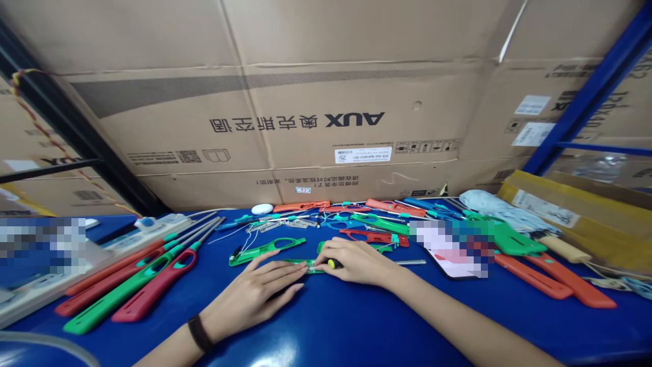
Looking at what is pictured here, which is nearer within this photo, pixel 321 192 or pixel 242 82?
pixel 242 82

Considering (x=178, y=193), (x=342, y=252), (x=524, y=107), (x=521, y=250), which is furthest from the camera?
(x=178, y=193)

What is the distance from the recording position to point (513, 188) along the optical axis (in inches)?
17.33

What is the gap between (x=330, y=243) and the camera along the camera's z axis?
0.953 feet

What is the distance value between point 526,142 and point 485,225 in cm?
35.5

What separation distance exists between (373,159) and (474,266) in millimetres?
341

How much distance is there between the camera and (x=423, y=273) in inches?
11.63

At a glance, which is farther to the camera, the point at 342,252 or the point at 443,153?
the point at 443,153

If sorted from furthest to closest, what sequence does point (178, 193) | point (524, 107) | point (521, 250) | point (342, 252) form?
point (178, 193) > point (524, 107) > point (521, 250) > point (342, 252)

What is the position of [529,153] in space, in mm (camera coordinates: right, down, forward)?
(567, -114, 470)

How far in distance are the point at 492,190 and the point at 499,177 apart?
0.062 meters

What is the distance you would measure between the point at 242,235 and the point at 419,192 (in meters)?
0.536

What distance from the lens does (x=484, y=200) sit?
0.449m

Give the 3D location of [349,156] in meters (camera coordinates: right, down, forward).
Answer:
(0.047, -0.092, 0.419)

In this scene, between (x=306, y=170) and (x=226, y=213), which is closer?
(x=306, y=170)

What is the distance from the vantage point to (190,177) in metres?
0.441

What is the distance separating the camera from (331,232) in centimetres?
39.9

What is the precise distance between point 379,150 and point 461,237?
0.325m

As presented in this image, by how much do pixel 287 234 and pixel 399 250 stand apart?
251 millimetres

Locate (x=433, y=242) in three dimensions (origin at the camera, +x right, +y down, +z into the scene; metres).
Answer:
(0.262, 0.201, 0.419)

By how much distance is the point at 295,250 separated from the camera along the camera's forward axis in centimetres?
34.3

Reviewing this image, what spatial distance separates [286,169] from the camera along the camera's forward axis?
0.440 meters

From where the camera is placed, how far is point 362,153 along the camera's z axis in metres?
0.417
